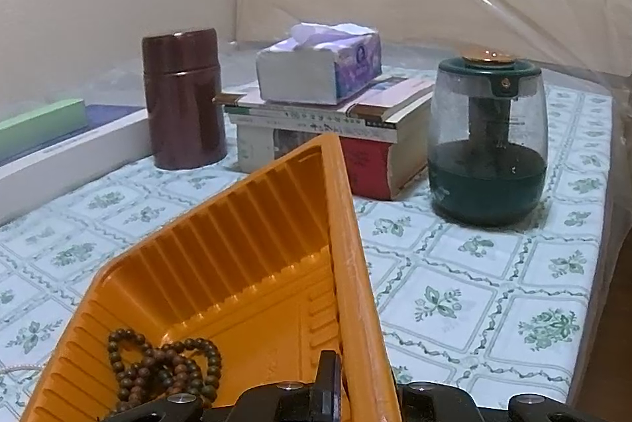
**Question:** Taking the beads as the fixed target, in which direction, right or left, must the green humidifier travel within the frame?
**Answer:** Left.

**Question:** How does the green humidifier compare with the beads in distance from the camera? Answer closer or farther.
**Answer:** Farther.

**Question:** Assess: is the green humidifier narrow enough for a finger spread of 20 cm?
**Answer:** Yes.

